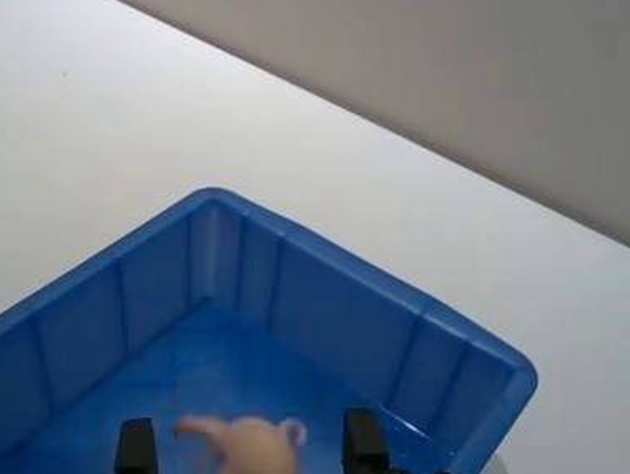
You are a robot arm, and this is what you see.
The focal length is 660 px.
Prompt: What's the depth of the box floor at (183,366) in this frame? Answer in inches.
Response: 12.8in.

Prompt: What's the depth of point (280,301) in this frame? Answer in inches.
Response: 13.1in.

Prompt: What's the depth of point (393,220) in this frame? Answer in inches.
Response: 17.8in.

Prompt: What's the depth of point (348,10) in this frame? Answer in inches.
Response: 20.9in.

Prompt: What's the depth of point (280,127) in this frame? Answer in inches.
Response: 20.5in.

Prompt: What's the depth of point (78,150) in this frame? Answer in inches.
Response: 18.3in.

